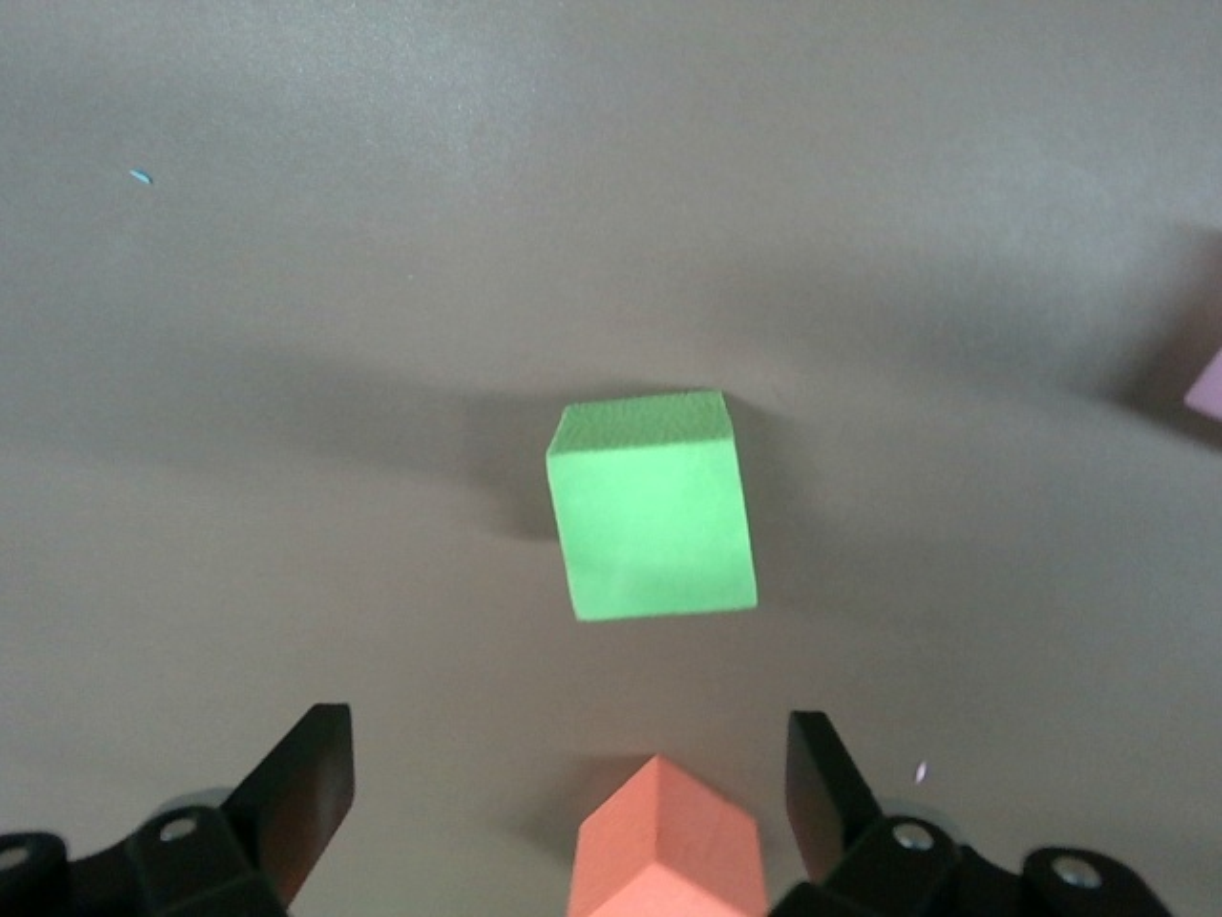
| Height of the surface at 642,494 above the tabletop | 2.3 inches. |
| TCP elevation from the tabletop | 5.6 inches. |
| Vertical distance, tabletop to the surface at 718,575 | 2.3 inches. |
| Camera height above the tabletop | 10.7 inches. |
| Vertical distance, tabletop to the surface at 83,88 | 0.0 inches. |
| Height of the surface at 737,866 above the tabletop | 1.3 inches. |
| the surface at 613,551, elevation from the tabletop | 2.4 inches. |
